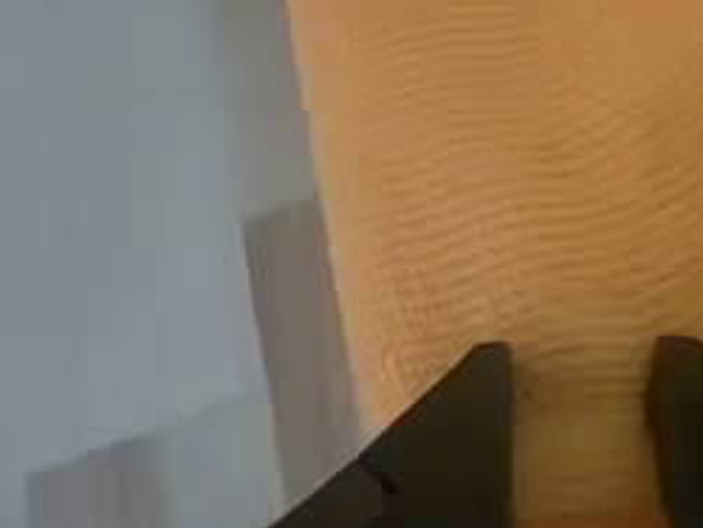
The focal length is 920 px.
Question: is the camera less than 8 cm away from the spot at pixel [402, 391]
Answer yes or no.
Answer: No

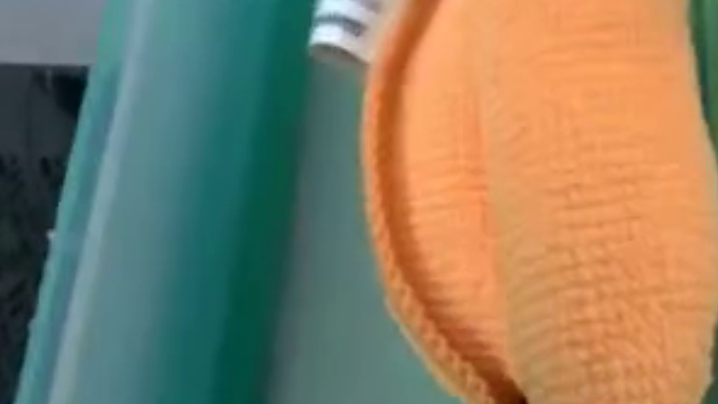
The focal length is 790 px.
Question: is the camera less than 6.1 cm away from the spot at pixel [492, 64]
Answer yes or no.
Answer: No

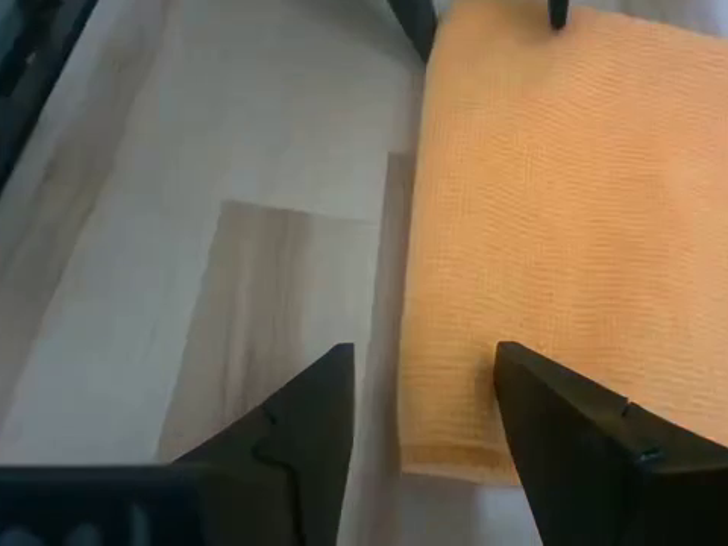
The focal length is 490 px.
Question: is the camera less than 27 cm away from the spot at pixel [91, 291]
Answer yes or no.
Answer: Yes

